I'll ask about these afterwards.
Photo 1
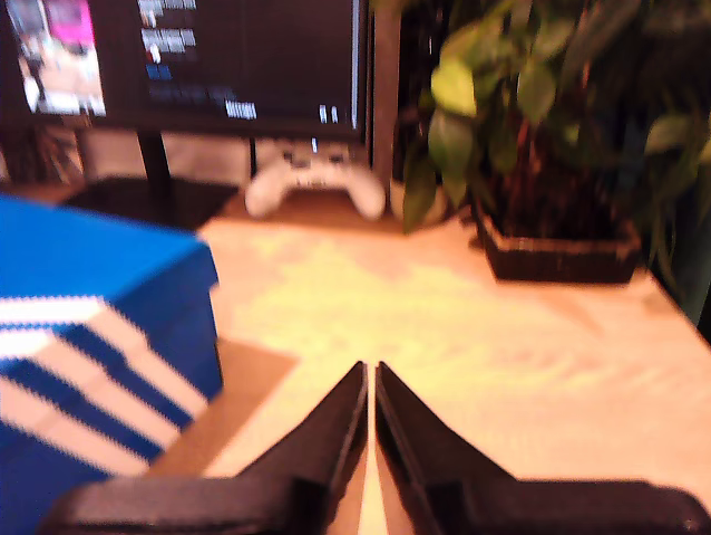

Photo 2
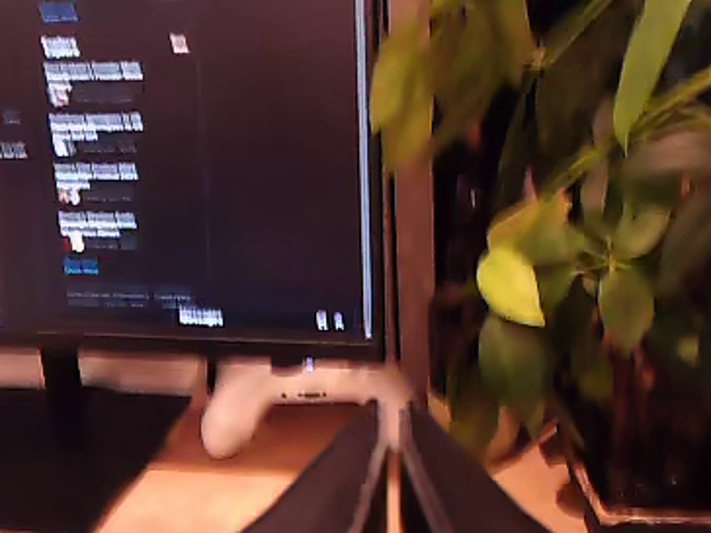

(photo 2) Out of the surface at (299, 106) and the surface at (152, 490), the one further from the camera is the surface at (152, 490).
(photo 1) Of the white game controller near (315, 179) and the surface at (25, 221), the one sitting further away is the white game controller near (315, 179).
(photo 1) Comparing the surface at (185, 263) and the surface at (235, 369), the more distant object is the surface at (235, 369).
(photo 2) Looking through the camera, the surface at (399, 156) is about 50 centimeters away.
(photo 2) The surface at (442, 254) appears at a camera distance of 61 centimeters.
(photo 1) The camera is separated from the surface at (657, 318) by 40 centimeters.
